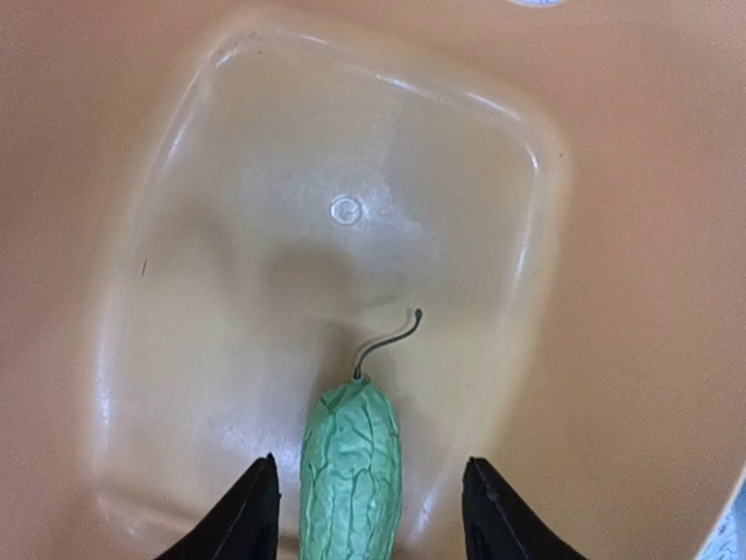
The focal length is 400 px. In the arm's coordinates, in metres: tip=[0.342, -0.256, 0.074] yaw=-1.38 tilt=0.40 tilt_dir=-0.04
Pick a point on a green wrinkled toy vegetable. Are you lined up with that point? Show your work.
Green wrinkled toy vegetable: at (351, 457)
Where the gripper would land: (361, 424)
Gap right in the picture ≈ -0.004 m
Gap up in the picture ≈ -0.010 m
Picture right, in the arm's axes = (cos(yaw), sin(yaw)) = (cos(-1.38), sin(-1.38)) = (0.190, -0.982)
Picture up, in the arm's axes = (-sin(yaw), cos(yaw)) = (0.982, 0.190)
Move = gap right × picture right + gap up × picture up = -0.004 × (0.190, -0.982) + (-0.010) × (0.982, 0.190) = (-0.011, 0.002) m
New position = tip + move = (0.342, -0.256) + (-0.011, 0.002) = (0.331, -0.254) m
Distance to move = √((-0.011)² + 0.002²) = 0.011 m
Lined up (within 0.02 m)? 0.011 < 0.02, so yes
